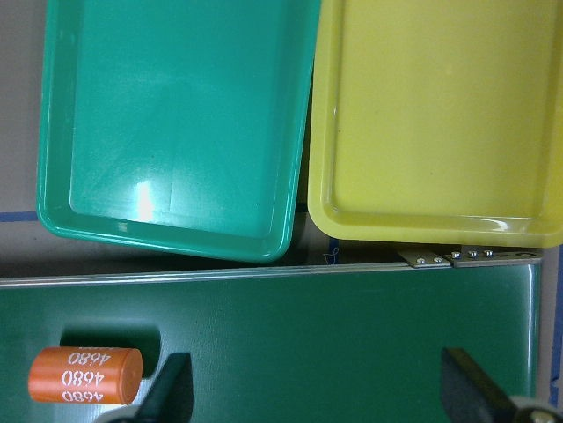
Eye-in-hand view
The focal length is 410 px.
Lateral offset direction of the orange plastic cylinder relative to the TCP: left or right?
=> Left.
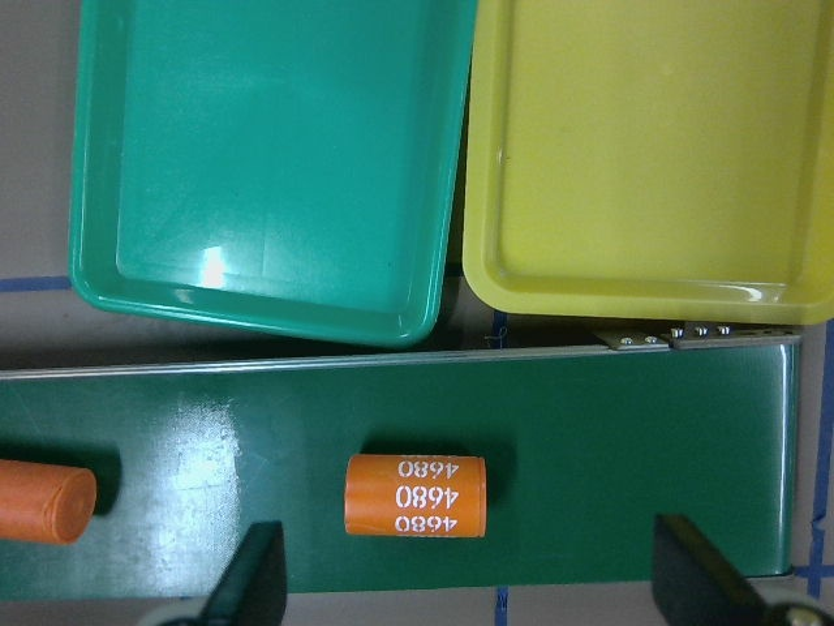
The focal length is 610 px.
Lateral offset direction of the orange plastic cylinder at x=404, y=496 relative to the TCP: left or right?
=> Left.
